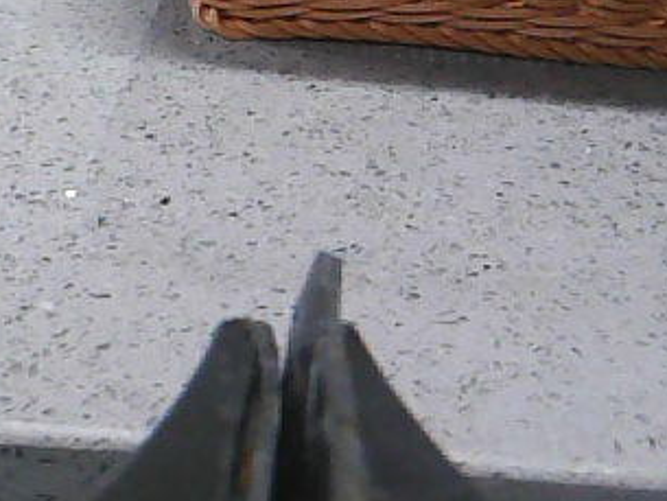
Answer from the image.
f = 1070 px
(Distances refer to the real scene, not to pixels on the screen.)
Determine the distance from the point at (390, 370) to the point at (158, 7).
~16.4 cm.

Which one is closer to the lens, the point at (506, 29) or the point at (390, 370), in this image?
The point at (390, 370).

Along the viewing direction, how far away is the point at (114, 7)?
~31.5 cm.

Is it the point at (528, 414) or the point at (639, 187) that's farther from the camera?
The point at (639, 187).

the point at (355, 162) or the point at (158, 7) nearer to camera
The point at (355, 162).

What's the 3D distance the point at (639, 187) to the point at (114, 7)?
~16.0 cm.

